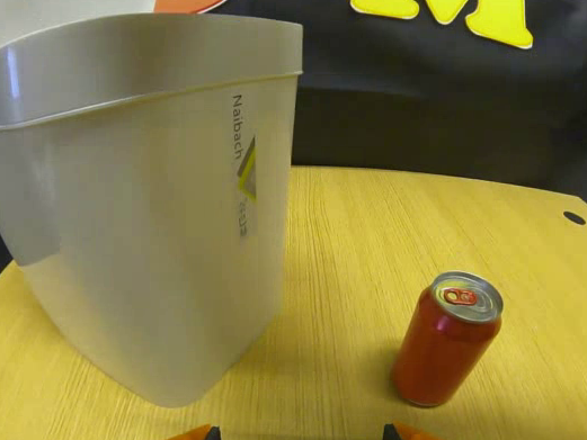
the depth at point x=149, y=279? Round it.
Looks like 0.17 m.

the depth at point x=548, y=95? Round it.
Looks like 0.52 m.

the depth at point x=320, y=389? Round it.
Looks like 0.25 m.

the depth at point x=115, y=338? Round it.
Looks like 0.19 m.

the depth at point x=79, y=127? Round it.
Looks like 0.12 m.

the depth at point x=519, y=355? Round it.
Looks like 0.27 m.

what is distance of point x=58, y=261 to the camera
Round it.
Roughly 0.16 m from the viewpoint.

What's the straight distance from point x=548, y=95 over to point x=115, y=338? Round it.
Just about 0.76 m.

